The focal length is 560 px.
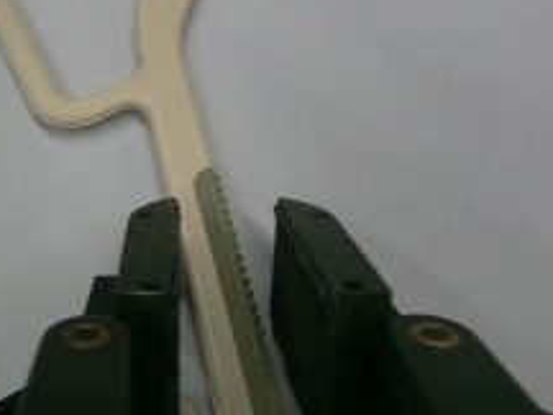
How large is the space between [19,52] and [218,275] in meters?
0.076

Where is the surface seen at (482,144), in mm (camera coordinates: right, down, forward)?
(44, -14, 130)

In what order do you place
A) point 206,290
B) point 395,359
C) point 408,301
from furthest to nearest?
point 408,301 > point 206,290 > point 395,359

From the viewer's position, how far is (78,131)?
0.340ft

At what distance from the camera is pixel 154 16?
0.429 feet

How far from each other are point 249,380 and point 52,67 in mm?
86

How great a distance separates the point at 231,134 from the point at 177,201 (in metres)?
0.021

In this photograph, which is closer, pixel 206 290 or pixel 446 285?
pixel 206 290

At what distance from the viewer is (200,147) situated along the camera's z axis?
0.100 metres

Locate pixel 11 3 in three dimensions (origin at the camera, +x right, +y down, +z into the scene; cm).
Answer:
(-6.5, -5.1, 12.9)

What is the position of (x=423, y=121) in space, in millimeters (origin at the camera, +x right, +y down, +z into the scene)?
(32, -19, 131)

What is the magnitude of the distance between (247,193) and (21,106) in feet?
0.165

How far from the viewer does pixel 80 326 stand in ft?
0.217

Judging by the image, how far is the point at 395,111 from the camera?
0.131 metres

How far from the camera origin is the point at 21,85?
11.1 cm

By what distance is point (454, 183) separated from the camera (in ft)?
0.410

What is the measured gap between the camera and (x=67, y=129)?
0.103m

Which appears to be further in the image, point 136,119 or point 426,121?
point 426,121

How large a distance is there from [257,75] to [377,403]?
81 millimetres

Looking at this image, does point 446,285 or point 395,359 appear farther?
point 446,285

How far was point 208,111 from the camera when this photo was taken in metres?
0.111

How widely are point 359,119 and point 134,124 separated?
51mm

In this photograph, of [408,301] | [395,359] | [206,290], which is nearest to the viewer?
[395,359]
